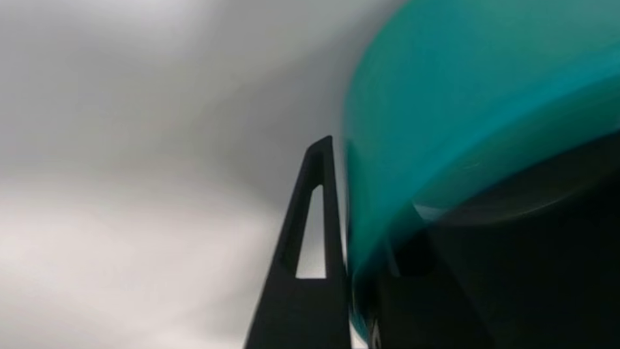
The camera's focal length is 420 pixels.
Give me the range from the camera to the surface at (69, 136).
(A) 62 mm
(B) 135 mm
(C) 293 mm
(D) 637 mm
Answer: B
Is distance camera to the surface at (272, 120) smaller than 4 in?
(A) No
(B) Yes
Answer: A
